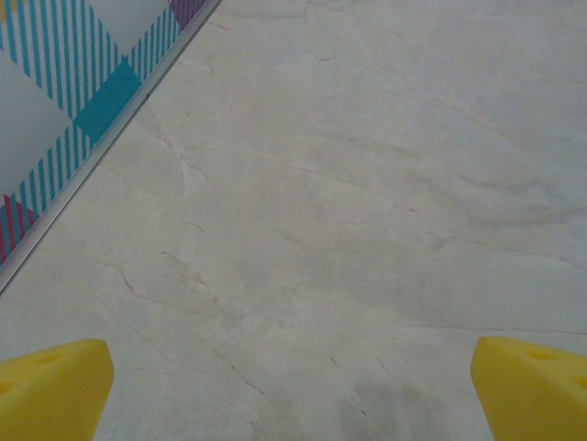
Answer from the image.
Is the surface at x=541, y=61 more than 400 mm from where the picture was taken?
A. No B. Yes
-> A.
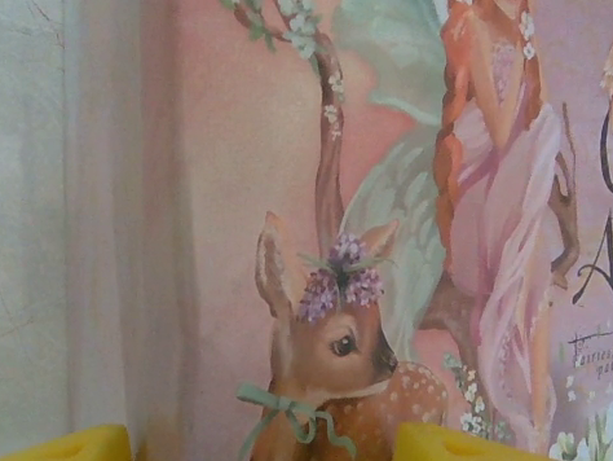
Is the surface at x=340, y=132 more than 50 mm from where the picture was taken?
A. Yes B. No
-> A.
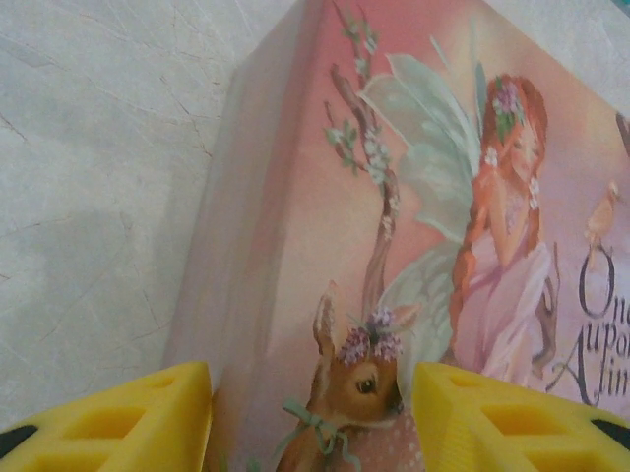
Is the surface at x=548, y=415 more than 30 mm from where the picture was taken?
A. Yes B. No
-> A.
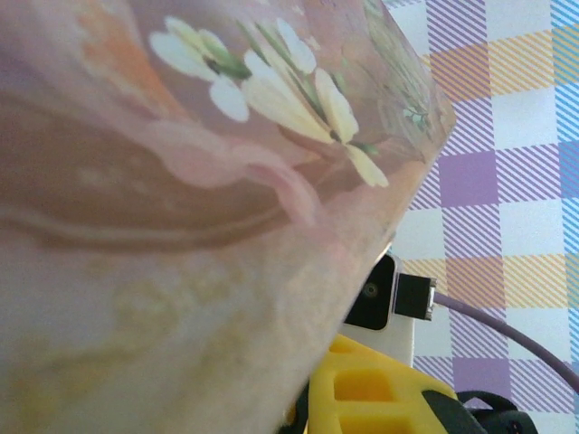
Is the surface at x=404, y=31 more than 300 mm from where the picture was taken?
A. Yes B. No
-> A.
